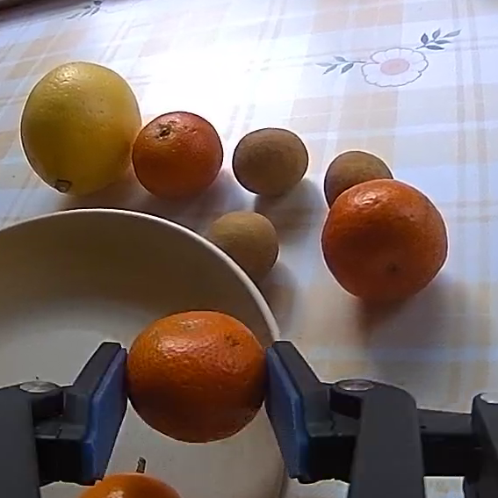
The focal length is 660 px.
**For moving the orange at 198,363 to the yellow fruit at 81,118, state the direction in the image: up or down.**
up

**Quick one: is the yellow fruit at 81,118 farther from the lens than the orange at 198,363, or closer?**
farther

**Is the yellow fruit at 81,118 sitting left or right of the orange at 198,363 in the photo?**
left

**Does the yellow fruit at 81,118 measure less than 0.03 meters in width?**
no

